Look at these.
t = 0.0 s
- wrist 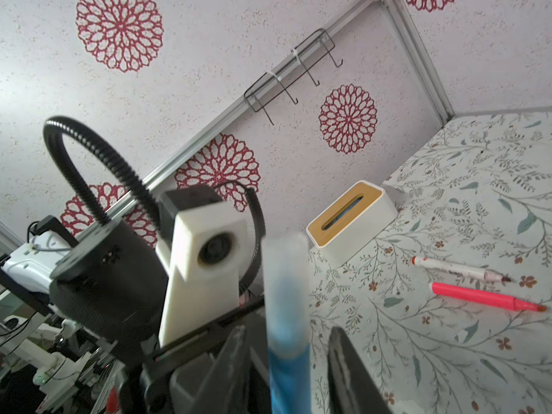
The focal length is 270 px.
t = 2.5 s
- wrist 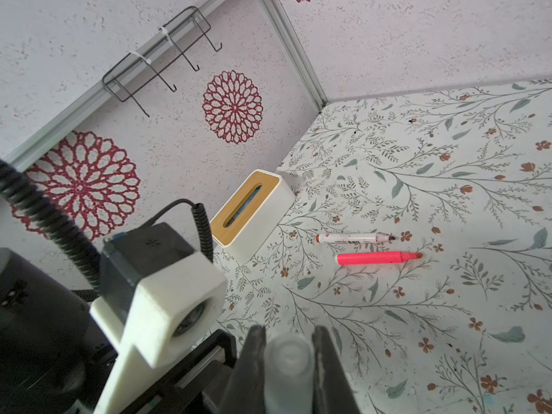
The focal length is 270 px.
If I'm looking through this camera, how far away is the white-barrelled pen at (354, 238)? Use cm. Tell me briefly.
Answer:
It's roughly 41.4 cm from the lens.
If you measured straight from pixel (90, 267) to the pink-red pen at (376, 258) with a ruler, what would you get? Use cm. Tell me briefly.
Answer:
Approximately 33.8 cm.
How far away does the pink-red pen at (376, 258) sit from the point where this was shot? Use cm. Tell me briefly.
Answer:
Depth: 37.5 cm.
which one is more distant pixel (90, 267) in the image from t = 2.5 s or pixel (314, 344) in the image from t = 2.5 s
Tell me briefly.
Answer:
Pixel (90, 267) in the image from t = 2.5 s is farther.
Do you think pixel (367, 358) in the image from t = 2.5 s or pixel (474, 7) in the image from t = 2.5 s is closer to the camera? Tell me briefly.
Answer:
Pixel (367, 358) in the image from t = 2.5 s.
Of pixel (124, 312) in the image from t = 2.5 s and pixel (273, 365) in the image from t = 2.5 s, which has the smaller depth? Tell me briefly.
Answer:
Closer: pixel (273, 365) in the image from t = 2.5 s
